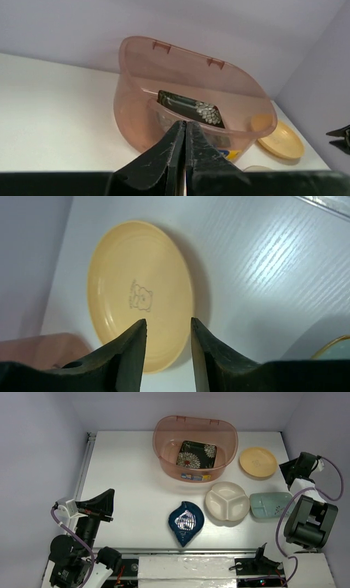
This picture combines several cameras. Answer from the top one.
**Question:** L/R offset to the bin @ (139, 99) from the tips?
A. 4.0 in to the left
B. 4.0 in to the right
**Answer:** A

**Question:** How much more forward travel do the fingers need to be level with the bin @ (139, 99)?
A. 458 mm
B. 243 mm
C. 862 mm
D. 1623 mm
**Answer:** B

